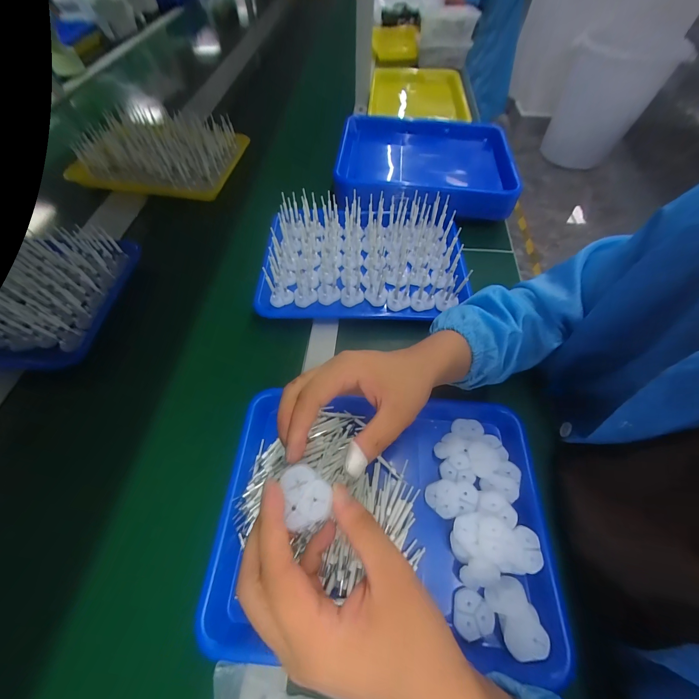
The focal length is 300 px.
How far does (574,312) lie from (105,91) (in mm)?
1745

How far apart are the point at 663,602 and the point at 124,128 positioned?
101.9 cm

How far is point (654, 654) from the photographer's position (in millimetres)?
217

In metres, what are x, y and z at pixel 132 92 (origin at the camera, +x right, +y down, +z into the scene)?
(-0.870, -1.028, 1.193)

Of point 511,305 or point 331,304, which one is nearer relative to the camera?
point 511,305

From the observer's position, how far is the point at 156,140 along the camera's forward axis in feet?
1.988

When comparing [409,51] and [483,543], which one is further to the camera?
[409,51]

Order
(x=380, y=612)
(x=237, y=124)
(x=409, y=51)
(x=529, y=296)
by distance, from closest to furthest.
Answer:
(x=380, y=612)
(x=529, y=296)
(x=409, y=51)
(x=237, y=124)

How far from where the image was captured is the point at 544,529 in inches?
11.69

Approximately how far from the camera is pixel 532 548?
0.291 meters

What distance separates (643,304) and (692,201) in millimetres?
76

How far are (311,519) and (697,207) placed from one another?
1.116ft

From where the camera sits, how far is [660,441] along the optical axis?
0.230 meters

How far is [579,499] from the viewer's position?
0.294m

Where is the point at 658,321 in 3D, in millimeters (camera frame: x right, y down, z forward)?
(247, -23, 238)

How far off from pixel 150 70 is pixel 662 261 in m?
1.708

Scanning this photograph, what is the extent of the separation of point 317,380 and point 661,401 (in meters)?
0.252

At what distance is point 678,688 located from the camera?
0.189 meters

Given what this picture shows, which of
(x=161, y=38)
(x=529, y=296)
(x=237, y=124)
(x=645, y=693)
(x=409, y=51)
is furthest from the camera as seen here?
(x=237, y=124)

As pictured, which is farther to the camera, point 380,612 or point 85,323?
point 85,323

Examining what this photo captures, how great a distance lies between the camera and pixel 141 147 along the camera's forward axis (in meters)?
0.599

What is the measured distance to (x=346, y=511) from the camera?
188 millimetres

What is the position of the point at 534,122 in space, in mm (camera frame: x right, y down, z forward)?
(1291, -1591, 2087)
